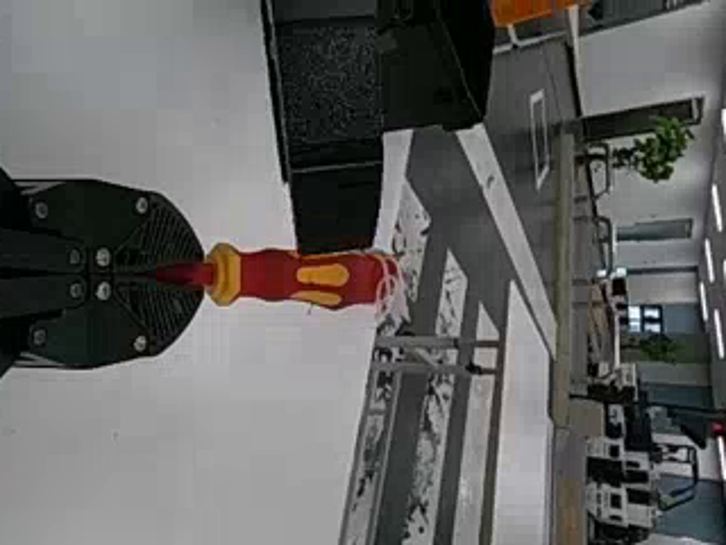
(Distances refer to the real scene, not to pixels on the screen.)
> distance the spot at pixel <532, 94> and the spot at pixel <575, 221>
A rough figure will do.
2.64 m.
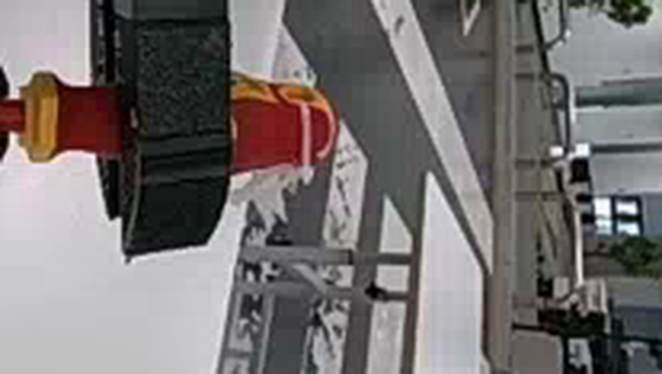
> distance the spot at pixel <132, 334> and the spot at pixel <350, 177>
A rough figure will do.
2.77 m.
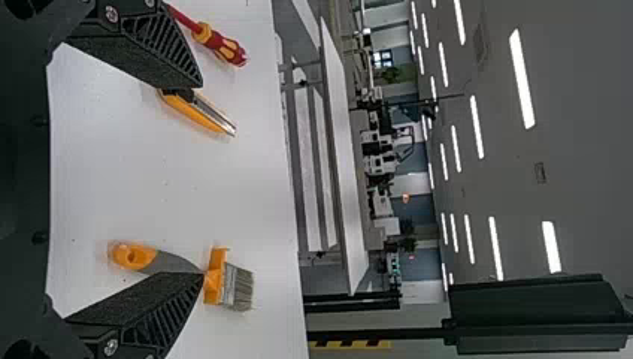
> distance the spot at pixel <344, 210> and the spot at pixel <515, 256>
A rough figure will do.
4.97 m.
